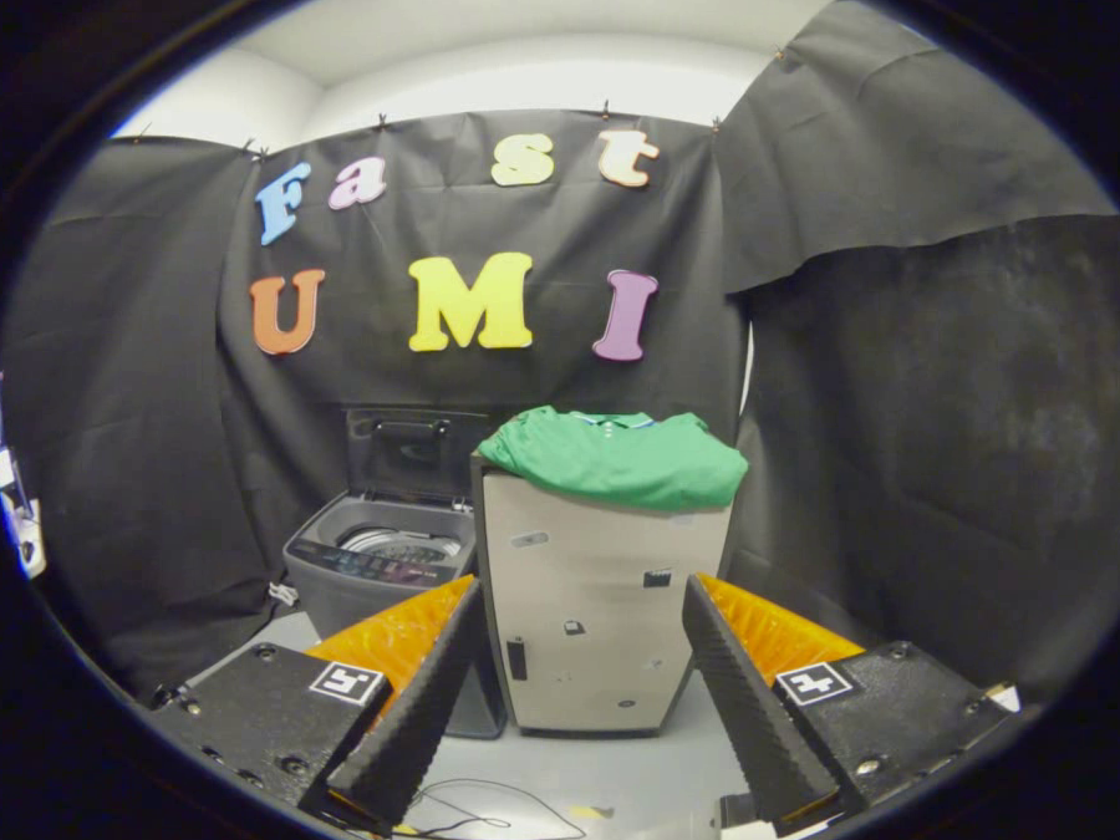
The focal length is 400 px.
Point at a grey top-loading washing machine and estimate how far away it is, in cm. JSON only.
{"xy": [383, 546], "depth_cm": 71.1}
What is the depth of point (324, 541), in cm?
61.4
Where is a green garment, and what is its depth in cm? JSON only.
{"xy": [621, 459], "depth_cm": 53.1}
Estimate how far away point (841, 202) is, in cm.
46.2
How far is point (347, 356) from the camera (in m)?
1.030
